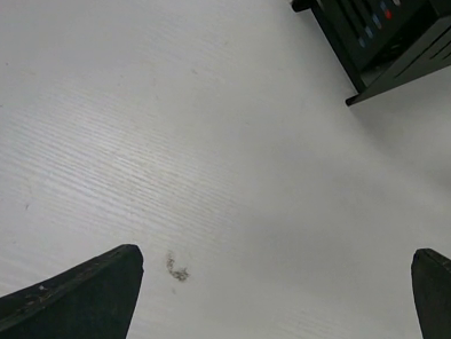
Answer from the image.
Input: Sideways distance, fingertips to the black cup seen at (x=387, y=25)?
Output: 76 mm to the right
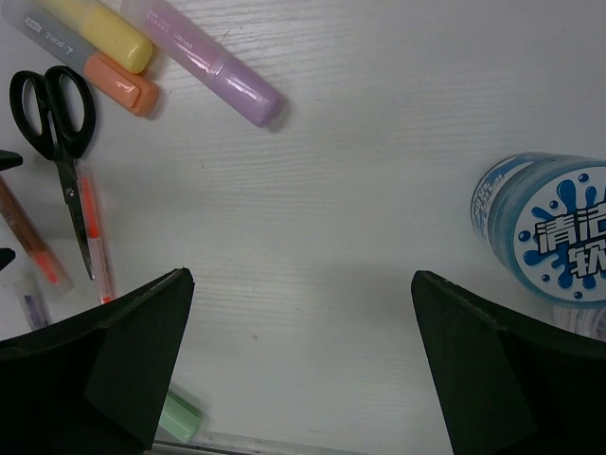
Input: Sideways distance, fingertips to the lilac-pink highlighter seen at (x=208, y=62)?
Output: 55 mm to the left
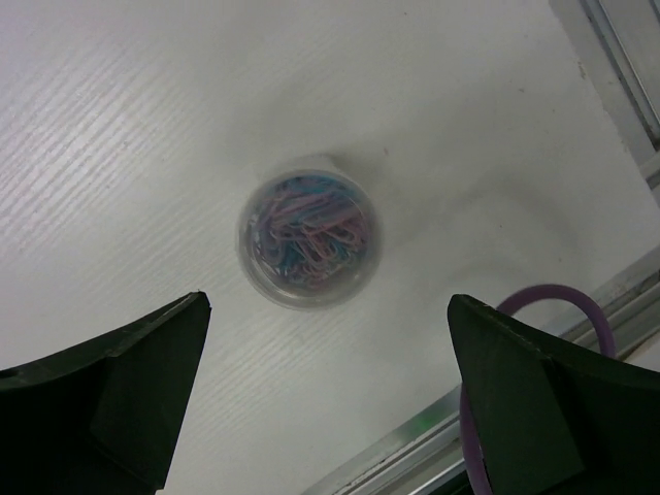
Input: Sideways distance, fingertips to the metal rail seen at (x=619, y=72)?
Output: 157 mm to the right
